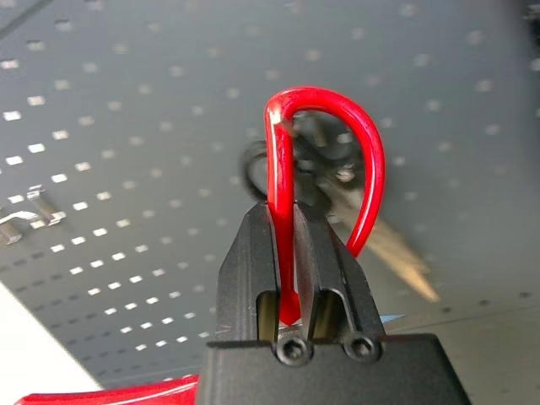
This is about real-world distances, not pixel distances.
Tell me the distance between the spot at (54, 226) and the spot at (61, 104). Approximately 3.4 in.
Report the depth value at the spot at (504, 329). It's 8.6 in away.
How far off is the spot at (90, 65) from whoever took this picture? 7.5 in from the camera.
Can you tell how far the spot at (509, 234) is from the camera? 7.4 in from the camera.
From the camera's point of view, is the spot at (54, 226) more than 5 in away? yep
